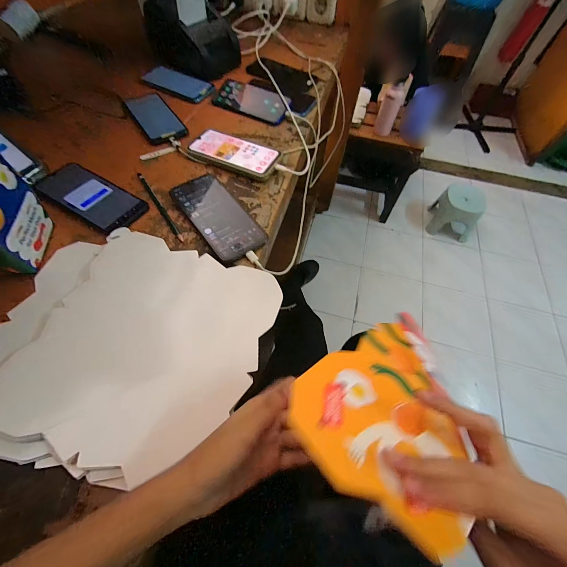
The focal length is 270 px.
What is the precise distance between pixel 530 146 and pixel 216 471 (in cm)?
284.9

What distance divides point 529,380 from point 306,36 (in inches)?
60.22

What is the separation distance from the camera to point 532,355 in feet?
3.886

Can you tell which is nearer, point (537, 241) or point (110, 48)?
point (110, 48)

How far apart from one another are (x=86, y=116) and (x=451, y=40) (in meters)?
2.324

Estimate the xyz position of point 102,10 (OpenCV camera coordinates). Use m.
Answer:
(-0.533, -0.804, 0.797)

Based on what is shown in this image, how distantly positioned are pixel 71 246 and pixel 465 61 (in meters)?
2.542

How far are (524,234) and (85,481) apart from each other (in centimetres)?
222.7

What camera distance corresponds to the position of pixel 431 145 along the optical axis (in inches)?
86.89

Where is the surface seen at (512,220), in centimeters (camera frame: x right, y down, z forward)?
(144.0, -39.7, 170.2)

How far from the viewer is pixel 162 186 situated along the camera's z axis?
441mm

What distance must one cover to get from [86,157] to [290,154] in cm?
35.5

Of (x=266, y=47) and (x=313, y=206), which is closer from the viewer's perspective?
(x=266, y=47)

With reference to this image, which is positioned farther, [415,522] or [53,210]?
[53,210]

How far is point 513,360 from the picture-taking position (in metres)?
1.168

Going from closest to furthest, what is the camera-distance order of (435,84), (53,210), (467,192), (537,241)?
(53,210) → (467,192) → (537,241) → (435,84)

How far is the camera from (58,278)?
0.340 metres

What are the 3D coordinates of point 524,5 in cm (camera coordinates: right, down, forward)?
(155.2, -178.8, 174.2)

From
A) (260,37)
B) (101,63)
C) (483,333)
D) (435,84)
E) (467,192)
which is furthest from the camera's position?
(435,84)

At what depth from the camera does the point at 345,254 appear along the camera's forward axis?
152.4cm

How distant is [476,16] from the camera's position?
1638 millimetres

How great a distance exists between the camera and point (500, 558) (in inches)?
6.00

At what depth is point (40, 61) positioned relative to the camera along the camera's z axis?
2.304ft
